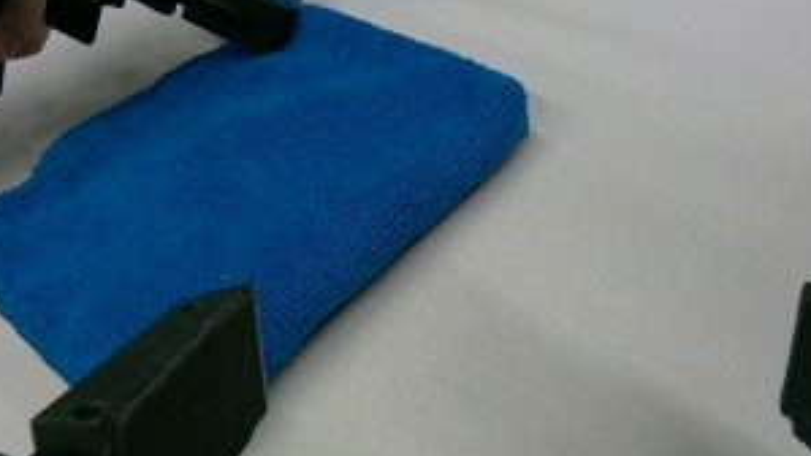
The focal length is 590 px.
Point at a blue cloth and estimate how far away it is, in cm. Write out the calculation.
Position in the image: (272, 169)
Edge pixels: (45, 358), (419, 44)
Size in the image = √((419 − 45)² + (358 − 44)²) = 488 px
Real size ≈ 15.7 cm
Depth = focal length × real size / size in the image = 590 × 15.7 / 488 = 19.0 cm
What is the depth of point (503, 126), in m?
0.184
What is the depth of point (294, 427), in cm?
15.4
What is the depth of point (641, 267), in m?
0.155
